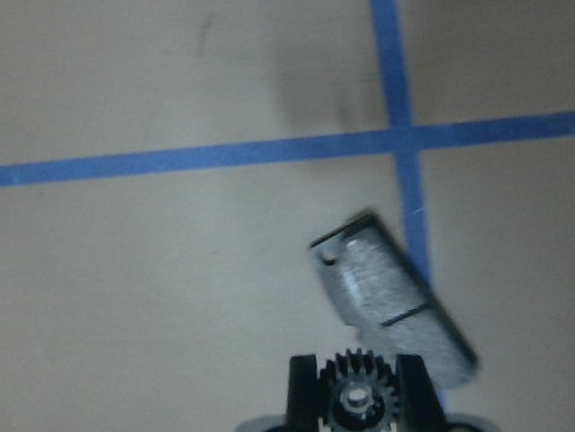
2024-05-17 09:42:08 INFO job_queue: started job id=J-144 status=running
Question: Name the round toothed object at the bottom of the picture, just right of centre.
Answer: A black gear

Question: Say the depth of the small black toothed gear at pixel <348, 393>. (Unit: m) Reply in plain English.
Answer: Close to 0.141 metres.

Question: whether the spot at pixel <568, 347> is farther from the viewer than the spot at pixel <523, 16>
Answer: Yes.

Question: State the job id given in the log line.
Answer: J-144

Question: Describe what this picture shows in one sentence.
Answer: A grey metallic-looking plate with a hole near one end lies on a pale surface marked with crossing blue lines, with a dark gripper and its toothed gear at the bottom edge.

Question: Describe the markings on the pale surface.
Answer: Crossing blue lines

